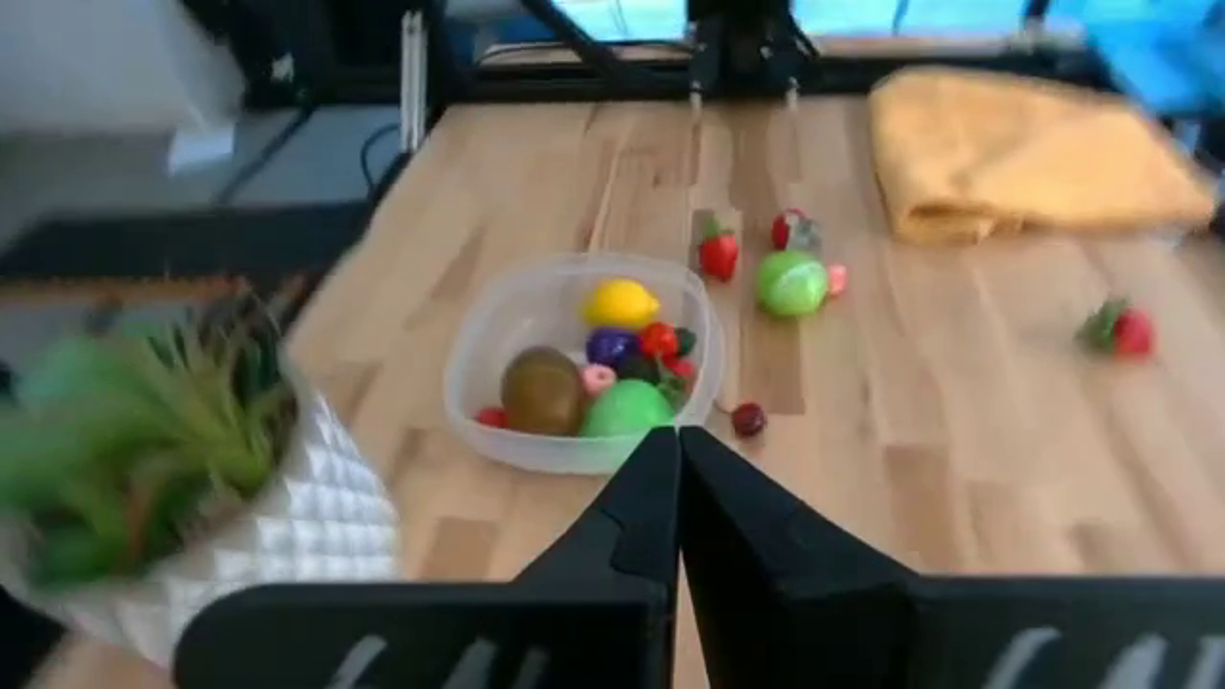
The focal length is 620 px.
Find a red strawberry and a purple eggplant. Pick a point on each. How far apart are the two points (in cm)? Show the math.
Red strawberry: at (720, 249), depth ≈ 48.1 cm
Purple eggplant: at (615, 341), depth ≈ 39.8 cm
Offset in the image plane ≈ 10.8 cm
Depth offset = 48.1 - 39.8 = 8.3 cm
Distance = √(offset in the image plane² + depth offset²) = √(10.8² + 8.3²) = 13.6 cm
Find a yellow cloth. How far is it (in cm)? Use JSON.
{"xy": [1009, 152], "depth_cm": 51.8}
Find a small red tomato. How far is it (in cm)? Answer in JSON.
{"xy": [657, 335], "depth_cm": 39.0}
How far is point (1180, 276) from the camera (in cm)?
45.3
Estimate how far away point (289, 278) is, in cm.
53.2
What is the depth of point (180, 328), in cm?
24.3
